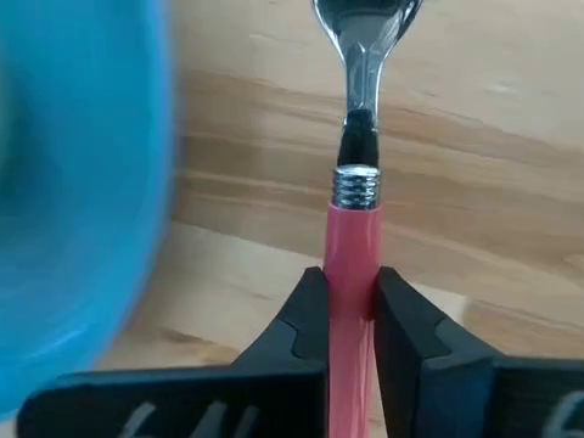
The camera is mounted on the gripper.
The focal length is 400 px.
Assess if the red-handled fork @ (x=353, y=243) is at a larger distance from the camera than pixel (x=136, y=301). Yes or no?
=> no
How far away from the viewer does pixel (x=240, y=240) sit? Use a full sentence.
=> Looking through the camera, pixel (x=240, y=240) is about 14.3 centimeters away.
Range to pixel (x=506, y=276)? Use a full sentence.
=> The distance between the lens and pixel (x=506, y=276) is 12.1 centimeters.
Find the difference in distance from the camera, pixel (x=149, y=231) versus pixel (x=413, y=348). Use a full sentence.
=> Seen from the camera, pixel (x=149, y=231) lies further off than pixel (x=413, y=348) by about 7.9 centimeters.
